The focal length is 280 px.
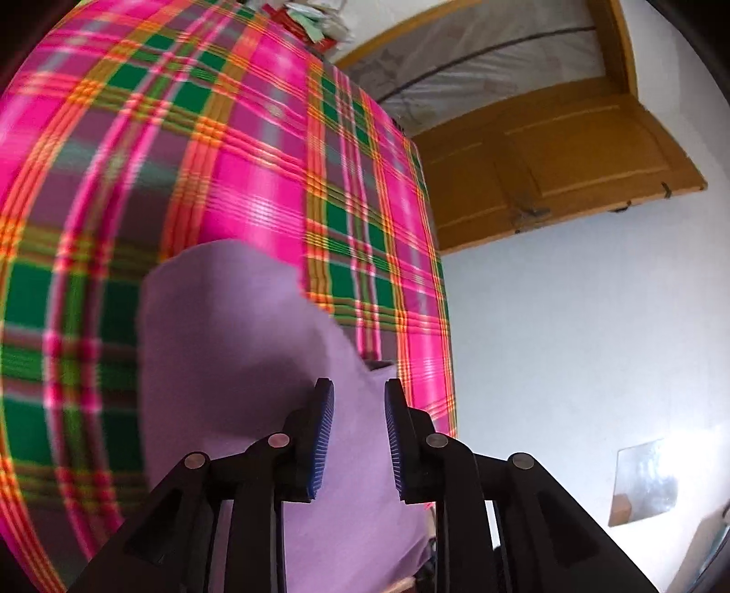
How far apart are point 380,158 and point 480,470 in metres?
0.48

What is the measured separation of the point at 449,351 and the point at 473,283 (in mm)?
1057

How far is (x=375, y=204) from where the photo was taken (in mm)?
376

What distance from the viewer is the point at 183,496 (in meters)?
0.05

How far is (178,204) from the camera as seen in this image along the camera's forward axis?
15.9 cm

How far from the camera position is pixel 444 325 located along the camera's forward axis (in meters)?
0.48

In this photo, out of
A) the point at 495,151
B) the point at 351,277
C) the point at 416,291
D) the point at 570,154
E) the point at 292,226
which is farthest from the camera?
the point at 495,151

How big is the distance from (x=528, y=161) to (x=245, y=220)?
4.682 ft

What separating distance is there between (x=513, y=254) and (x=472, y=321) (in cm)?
41.6

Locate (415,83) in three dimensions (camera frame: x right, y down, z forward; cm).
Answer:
(31.9, -141.2, 128.1)

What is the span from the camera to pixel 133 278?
13.0cm

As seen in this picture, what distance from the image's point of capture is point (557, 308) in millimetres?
1099

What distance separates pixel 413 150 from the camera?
0.58 metres

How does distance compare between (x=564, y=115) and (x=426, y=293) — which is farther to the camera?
(x=564, y=115)

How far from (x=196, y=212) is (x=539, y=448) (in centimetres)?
149.4

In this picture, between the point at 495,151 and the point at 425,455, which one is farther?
the point at 495,151

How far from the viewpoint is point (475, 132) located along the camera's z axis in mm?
1353

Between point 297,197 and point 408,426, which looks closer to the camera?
point 408,426

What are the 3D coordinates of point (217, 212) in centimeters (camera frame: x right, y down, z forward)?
(-11.2, -7.7, 18.6)

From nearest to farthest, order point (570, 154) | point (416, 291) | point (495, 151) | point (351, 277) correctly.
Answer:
point (351, 277), point (416, 291), point (570, 154), point (495, 151)

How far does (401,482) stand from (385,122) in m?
0.62

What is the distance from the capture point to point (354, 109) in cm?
39.8

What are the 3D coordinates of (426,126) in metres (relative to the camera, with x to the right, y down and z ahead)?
(0.444, -1.312, 1.625)
